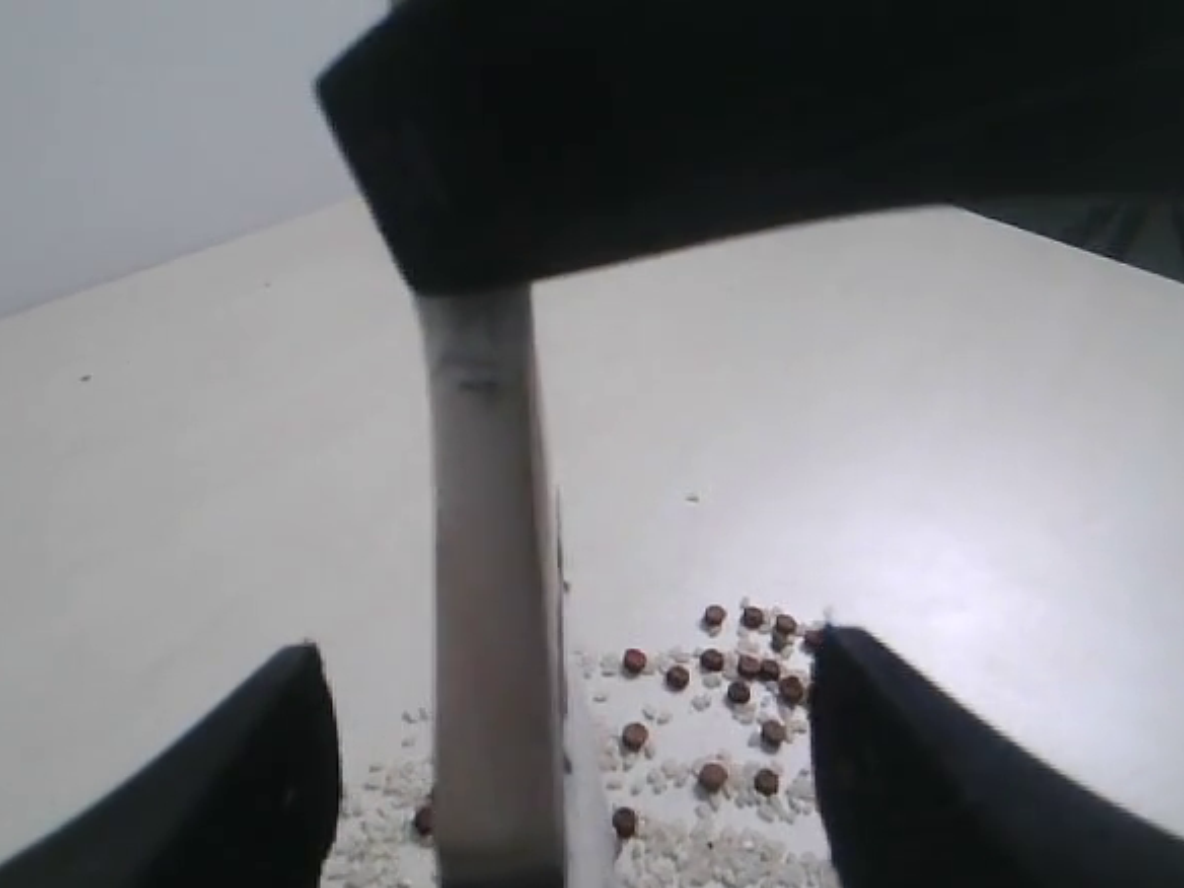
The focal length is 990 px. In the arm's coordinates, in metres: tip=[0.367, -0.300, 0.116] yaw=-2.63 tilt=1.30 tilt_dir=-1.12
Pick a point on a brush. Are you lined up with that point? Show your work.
Brush: at (491, 609)
Where the gripper would land, going straight down: below the image
Error right in the image ≈ -0.015 m
Error up in the image ≈ -0.016 m, ignoring height (the point only appears above the landing spot because of the viewpoint)
Image right, in the arm's axes = (cos(yaw), sin(yaw)) = (cos(-2.63), sin(-2.63)) = (-0.872, -0.490)
Image up, in the arm's axes = (-sin(yaw), cos(yaw)) = (0.490, -0.872)
Move = error right × image right + error up × image up = -0.015 × (-0.872, -0.490) + (-0.016) × (0.490, -0.872) = (0.005, 0.021) m
New position = tip + move = (0.367, -0.300) + (0.005, 0.021) = (0.372, -0.279) m
Length of the move = √(0.005² + 0.021²) = 0.022 m
Lined up (within 0.02 m)? 0.022 ≥ 0.02, so no
